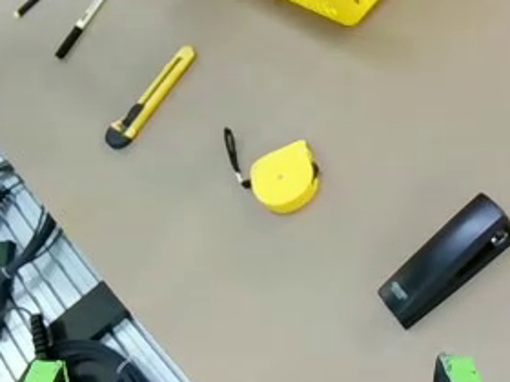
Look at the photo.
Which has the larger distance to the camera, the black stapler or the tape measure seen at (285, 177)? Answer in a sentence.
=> Of the black stapler and the tape measure seen at (285, 177), the more distant from the viewpoint is the tape measure.
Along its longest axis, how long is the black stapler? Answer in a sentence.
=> The longest visible dimension of the black stapler is 4.4 inches.
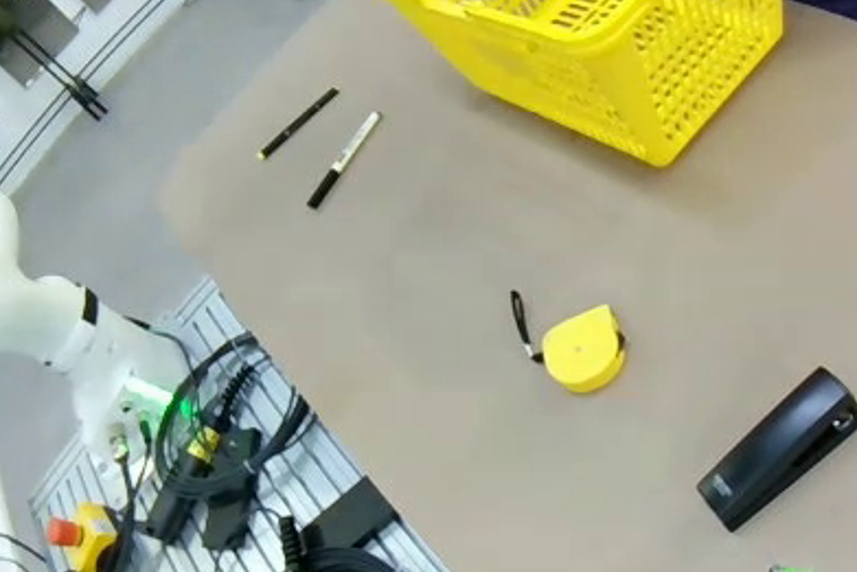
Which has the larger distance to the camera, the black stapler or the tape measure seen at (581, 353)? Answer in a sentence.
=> Of the black stapler and the tape measure seen at (581, 353), the more distant from the viewpoint is the tape measure.
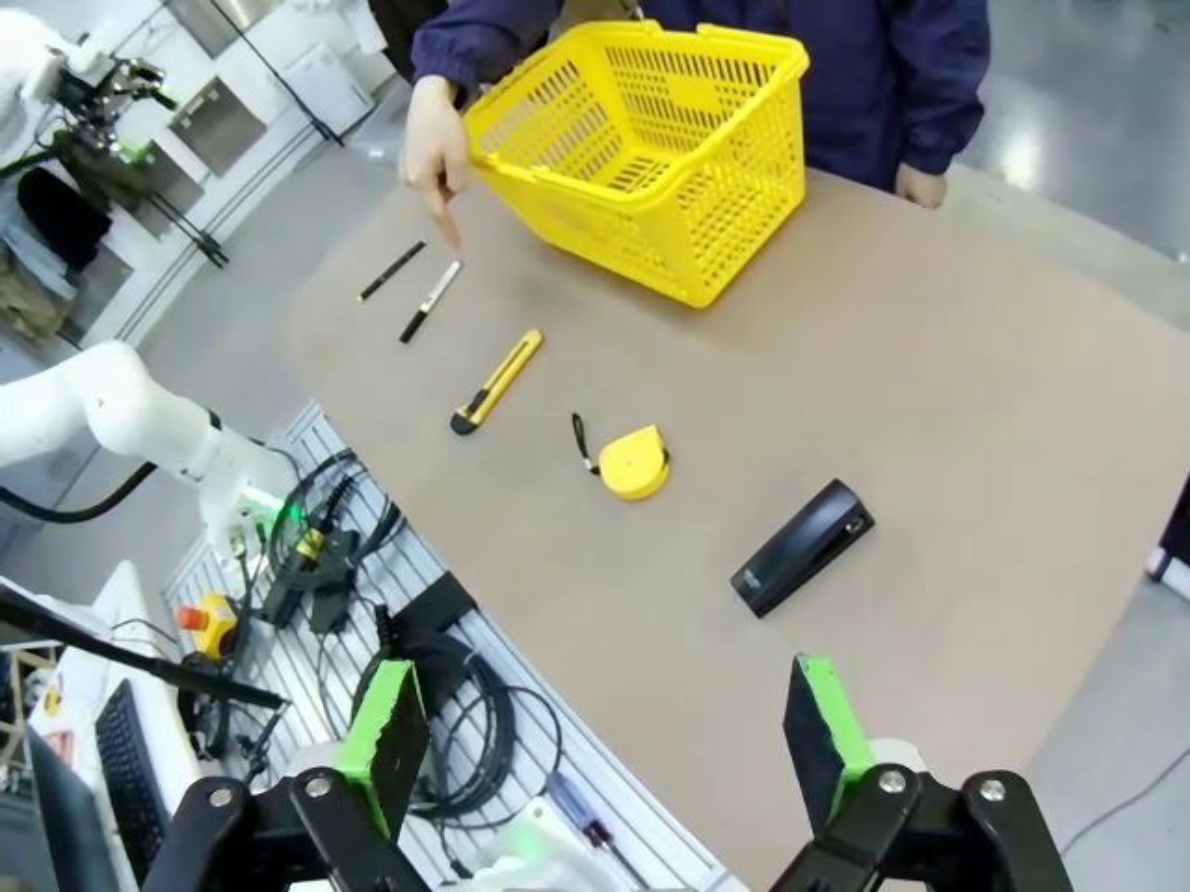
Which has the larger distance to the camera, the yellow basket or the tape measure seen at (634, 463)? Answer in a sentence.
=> Of the yellow basket and the tape measure seen at (634, 463), the more distant from the viewpoint is the yellow basket.
